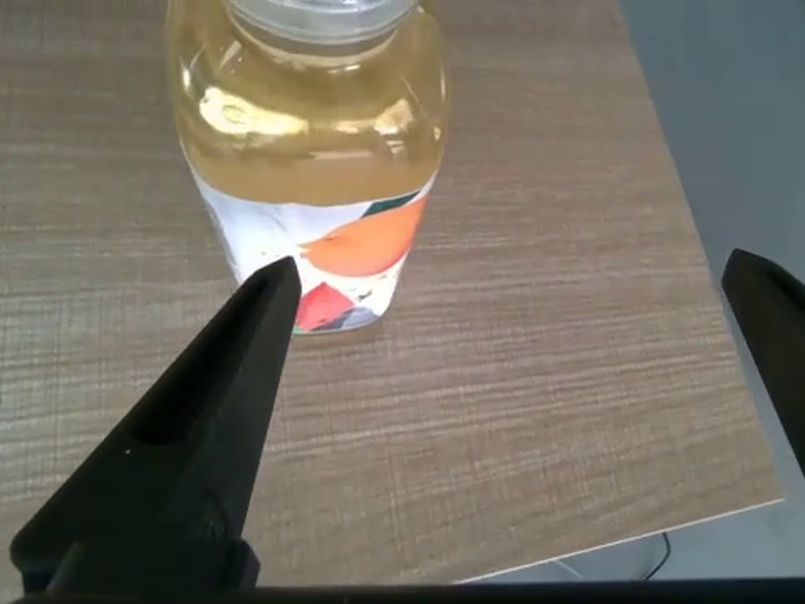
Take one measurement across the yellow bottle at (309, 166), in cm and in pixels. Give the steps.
Real size ≈ 5.6 cm
Edge pixels: (190, 166), (438, 166)
Size in the image = 438 - 190 = 248 px
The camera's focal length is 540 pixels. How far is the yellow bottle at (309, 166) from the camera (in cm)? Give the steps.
Distance = focal length * real size / size in the image = 540 * 5.6 / 248 = 12.2 cm
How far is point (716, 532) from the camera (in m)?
1.047
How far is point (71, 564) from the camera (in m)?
0.061
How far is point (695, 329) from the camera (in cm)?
29.3
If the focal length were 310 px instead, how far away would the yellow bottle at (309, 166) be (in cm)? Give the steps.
Distance = focal length * real size / size in the image = 310 * 5.6 / 248 = 7.0 cm
